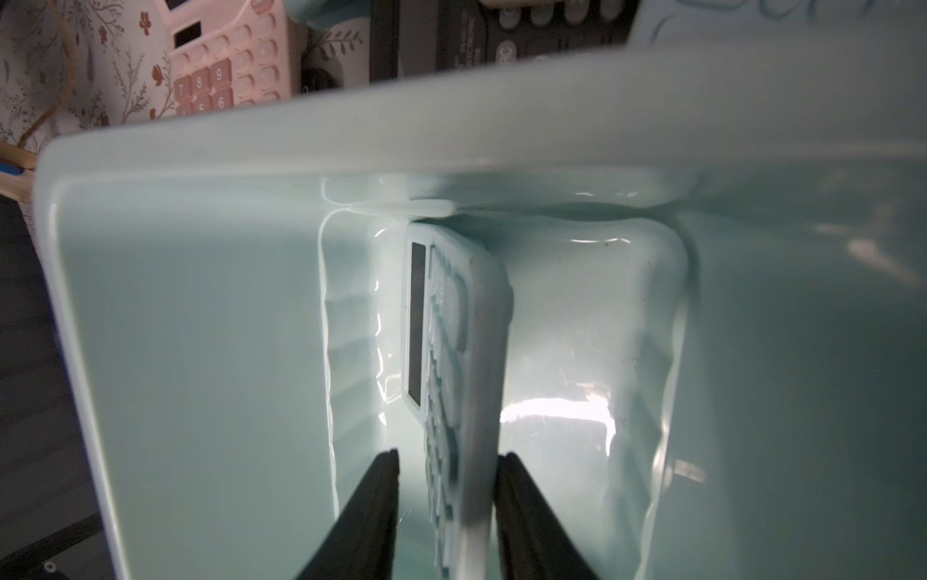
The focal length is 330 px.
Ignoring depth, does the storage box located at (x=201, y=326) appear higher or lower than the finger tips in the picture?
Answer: Higher.
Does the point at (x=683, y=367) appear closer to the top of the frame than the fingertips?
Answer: Yes.
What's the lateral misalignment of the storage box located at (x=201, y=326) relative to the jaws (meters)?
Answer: 0.105 m to the left.
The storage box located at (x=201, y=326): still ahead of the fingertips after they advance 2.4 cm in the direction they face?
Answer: Yes.
